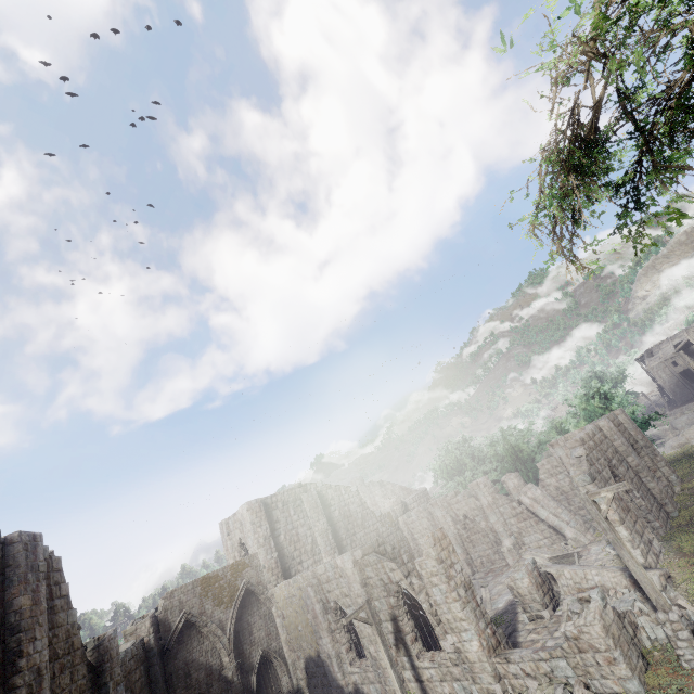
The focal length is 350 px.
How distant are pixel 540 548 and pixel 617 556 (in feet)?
22.6

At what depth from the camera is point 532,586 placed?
16.3 m

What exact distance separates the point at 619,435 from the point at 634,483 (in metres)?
3.37

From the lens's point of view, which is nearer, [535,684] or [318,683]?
[535,684]

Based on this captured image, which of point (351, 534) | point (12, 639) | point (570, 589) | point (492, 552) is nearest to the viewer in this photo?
point (12, 639)

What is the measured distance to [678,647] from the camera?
995 cm

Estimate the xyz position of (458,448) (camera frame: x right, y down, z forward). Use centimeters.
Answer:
(1478, 1349, 4616)

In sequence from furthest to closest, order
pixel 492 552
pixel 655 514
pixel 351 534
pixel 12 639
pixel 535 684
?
1. pixel 351 534
2. pixel 492 552
3. pixel 655 514
4. pixel 535 684
5. pixel 12 639

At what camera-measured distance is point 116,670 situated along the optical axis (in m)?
14.6

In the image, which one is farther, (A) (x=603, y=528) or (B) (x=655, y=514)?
(B) (x=655, y=514)

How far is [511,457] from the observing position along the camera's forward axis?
33844 millimetres

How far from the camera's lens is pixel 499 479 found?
36625 mm

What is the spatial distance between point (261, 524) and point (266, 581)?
3.66 metres

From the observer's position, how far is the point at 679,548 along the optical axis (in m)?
16.1

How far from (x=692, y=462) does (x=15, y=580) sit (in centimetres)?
4020

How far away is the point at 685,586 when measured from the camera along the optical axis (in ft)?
42.8

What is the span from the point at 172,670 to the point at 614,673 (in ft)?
67.9

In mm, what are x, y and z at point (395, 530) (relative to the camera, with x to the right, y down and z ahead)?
(4567, 17397, 32844)

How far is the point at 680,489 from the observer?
73.6 ft

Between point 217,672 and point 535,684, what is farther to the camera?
point 217,672

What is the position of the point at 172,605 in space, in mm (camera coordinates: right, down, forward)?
(-10070, 14964, 20078)

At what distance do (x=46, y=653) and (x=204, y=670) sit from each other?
1169cm

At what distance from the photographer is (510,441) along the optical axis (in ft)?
118
